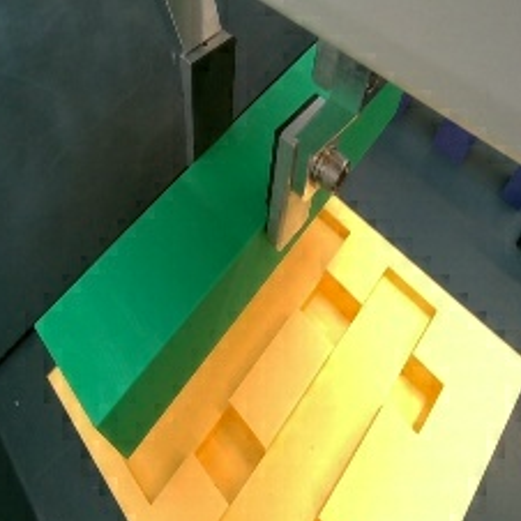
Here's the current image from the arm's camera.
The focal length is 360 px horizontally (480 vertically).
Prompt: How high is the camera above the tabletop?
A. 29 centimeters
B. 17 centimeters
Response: A.

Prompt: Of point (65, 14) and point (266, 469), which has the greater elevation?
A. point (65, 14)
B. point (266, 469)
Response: A.

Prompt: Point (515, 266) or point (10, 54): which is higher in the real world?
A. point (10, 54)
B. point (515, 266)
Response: A.

